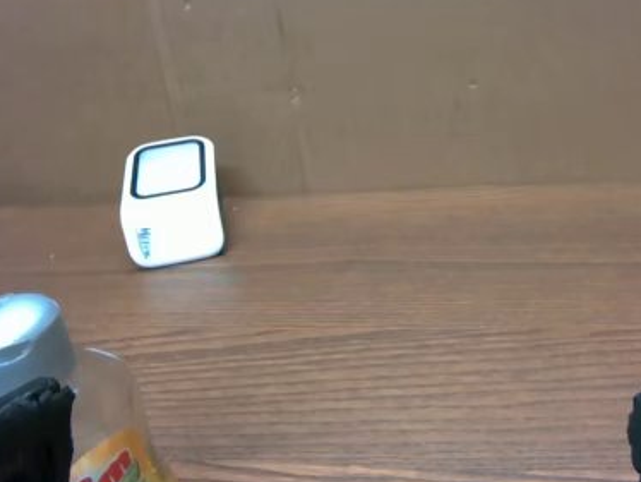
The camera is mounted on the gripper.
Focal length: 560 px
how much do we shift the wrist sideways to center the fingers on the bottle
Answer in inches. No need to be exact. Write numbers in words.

Left four inches.

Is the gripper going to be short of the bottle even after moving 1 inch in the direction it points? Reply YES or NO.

YES.

